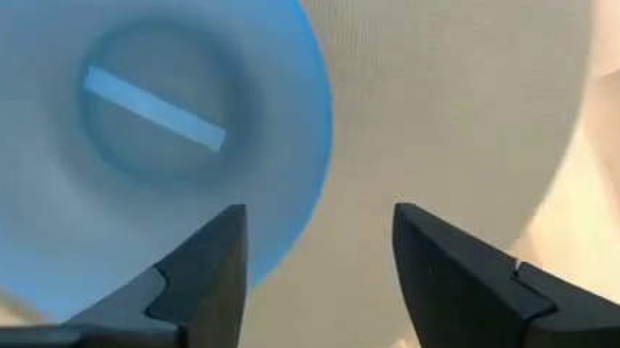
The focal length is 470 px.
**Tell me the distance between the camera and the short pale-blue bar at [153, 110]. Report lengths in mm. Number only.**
238

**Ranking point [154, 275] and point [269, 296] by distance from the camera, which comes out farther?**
point [269, 296]

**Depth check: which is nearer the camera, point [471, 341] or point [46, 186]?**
point [471, 341]

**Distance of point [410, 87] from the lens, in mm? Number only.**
237

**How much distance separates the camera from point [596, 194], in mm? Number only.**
252

